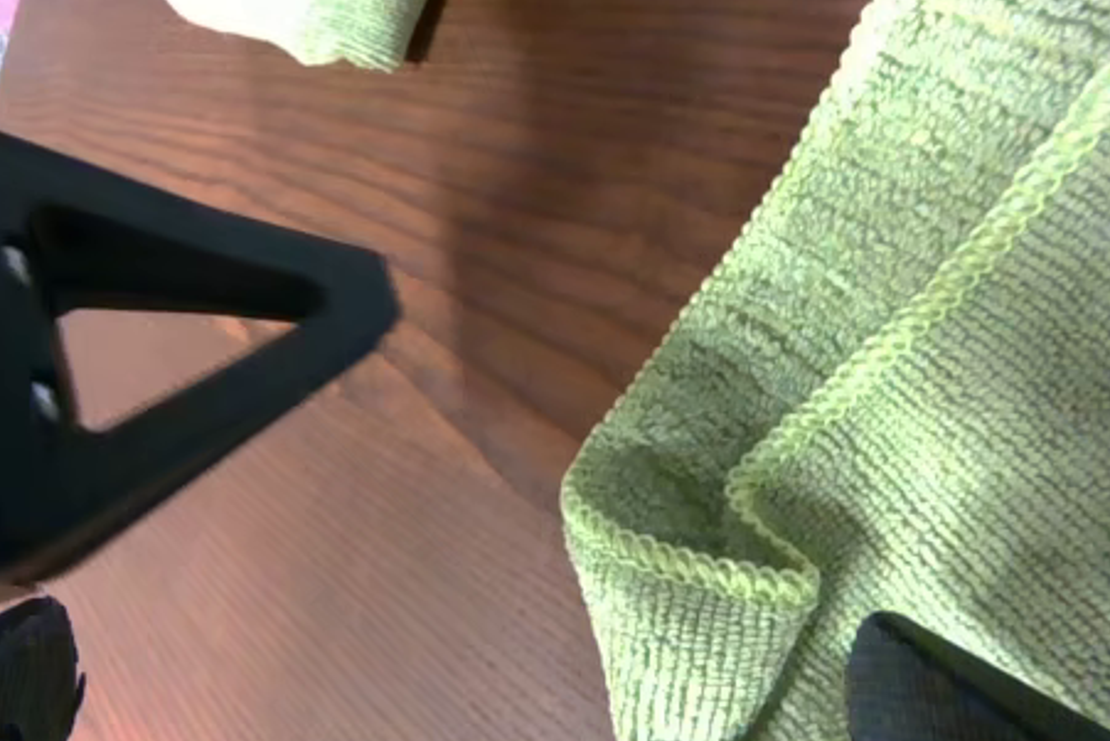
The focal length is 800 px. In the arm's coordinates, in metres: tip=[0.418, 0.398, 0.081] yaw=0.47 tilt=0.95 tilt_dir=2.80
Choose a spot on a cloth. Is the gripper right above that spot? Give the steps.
Cloth: at (882, 498)
Going straight down, the gripper lands at: (635, 640)
Offset right in the image ≈ 0.031 m
Offset up in the image ≈ 0.022 m
Image right, in the arm's axes = (cos(yaw), sin(yaw)) = (cos(0.47), sin(0.47)) = (0.892, 0.453)
Image up, in the arm's axes = (-sin(yaw), cos(yaw)) = (-0.453, 0.892)
Move = offset right × image right + offset up × image up = 0.031 × (0.892, 0.453) + 0.022 × (-0.453, 0.892) = (0.018, 0.034) m
Target = tip + move = (0.418, 0.398) + (0.018, 0.034) = (0.436, 0.432) m
Distance to move = √(0.018² + 0.034²) = 0.038 m
Lined up (within 0.02 m)? 0.038 ≥ 0.02, so no
